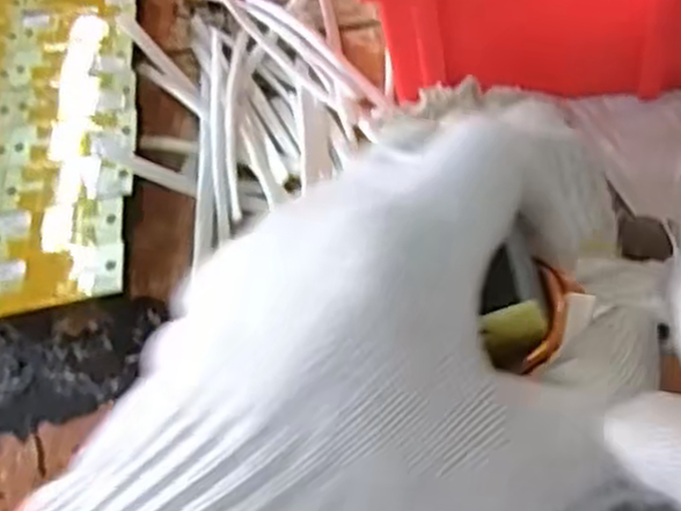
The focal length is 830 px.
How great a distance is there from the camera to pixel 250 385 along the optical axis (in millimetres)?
168

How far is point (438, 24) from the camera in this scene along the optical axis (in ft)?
1.51

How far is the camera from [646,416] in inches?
6.08

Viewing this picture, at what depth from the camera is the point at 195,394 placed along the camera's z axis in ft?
0.57

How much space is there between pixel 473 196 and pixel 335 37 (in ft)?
1.47

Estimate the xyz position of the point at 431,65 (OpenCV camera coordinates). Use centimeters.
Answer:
(5.5, -11.2, 48.4)

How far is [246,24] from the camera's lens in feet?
1.96

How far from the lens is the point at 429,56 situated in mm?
478

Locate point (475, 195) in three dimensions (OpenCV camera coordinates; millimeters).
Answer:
(29, -13, 174)

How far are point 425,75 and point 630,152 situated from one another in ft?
0.45

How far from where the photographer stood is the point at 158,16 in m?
0.64

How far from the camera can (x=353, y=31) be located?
1.977 feet

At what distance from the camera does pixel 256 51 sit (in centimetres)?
58.5

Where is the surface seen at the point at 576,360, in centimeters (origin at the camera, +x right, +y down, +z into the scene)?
(5.3, 2.4, 18.0)

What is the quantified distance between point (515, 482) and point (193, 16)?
0.53m
